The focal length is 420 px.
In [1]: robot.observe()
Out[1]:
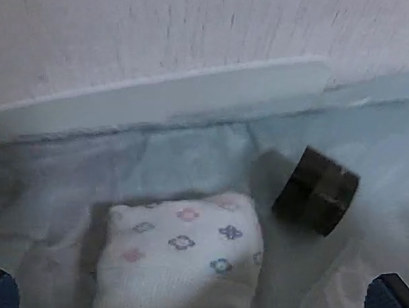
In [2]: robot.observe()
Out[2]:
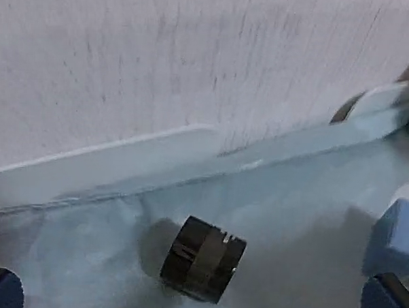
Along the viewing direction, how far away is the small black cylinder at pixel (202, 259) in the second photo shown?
195 millimeters
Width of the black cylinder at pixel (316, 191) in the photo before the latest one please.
32 millimeters
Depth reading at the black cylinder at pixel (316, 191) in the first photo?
194 millimeters
